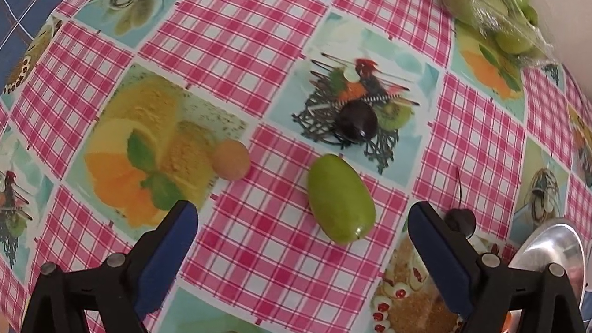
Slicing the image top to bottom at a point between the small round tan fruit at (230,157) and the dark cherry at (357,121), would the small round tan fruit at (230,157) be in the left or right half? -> Left.
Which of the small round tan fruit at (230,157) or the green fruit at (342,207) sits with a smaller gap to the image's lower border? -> The green fruit.
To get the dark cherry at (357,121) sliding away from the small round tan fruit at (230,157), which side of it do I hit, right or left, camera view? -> Left.
